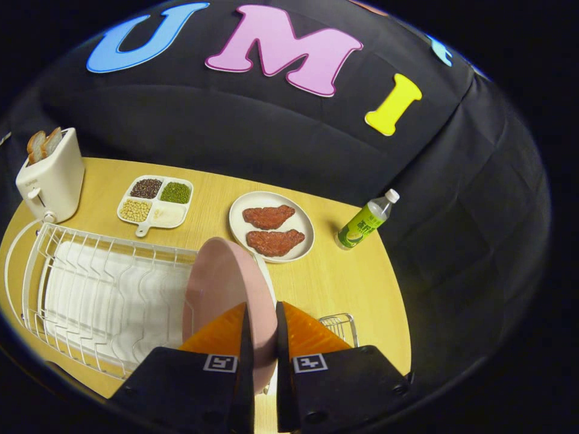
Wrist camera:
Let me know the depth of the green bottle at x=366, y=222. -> 44.2 cm.
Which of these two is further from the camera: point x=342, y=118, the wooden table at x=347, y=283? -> Point x=342, y=118.
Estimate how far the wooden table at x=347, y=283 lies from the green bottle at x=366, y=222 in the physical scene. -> 17.1 cm.
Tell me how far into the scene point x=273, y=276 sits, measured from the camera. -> 37.3 cm.
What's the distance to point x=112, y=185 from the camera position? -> 34.7 cm.
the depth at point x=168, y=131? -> 42.7 cm.
